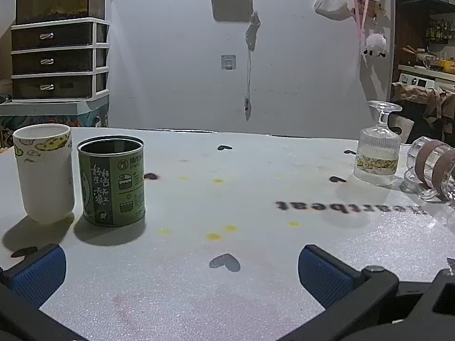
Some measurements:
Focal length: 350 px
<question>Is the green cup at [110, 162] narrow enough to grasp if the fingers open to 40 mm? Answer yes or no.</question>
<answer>No</answer>
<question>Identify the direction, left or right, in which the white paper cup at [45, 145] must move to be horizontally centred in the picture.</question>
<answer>Right</answer>
